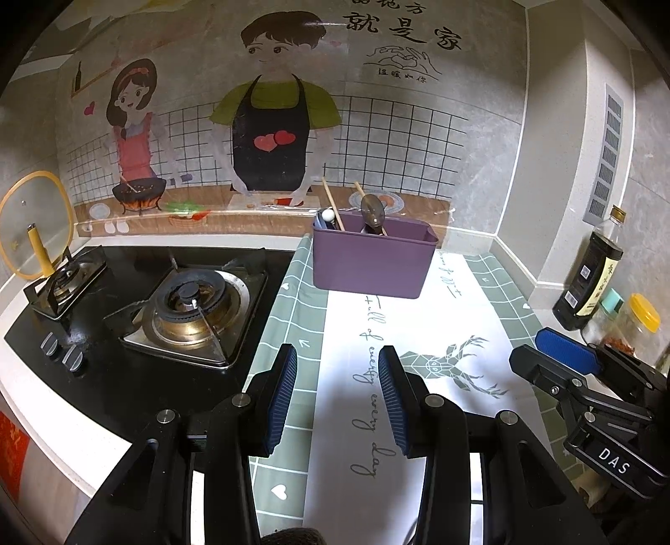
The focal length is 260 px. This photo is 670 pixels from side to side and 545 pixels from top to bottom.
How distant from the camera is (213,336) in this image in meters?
0.296

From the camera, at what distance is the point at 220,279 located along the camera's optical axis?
0.363 metres

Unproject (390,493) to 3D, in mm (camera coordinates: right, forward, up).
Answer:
(51, 178, -196)

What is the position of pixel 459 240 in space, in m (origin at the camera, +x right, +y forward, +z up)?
(0.288, 0.550, 0.101)

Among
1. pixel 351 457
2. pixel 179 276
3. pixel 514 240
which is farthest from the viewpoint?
pixel 514 240

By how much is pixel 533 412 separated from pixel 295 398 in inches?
12.26

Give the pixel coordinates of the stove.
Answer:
(138, 310)

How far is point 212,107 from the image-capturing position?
403 mm

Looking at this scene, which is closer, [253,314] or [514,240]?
[253,314]

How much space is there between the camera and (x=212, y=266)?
433mm

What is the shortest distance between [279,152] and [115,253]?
48.8 cm

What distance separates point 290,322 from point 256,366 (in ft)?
0.281

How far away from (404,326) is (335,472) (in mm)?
228

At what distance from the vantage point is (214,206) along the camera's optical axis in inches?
21.22

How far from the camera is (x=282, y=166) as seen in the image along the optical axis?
0.489 m

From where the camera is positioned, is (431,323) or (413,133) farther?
(413,133)

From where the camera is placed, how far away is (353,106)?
41.0 cm

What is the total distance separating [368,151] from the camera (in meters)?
0.464
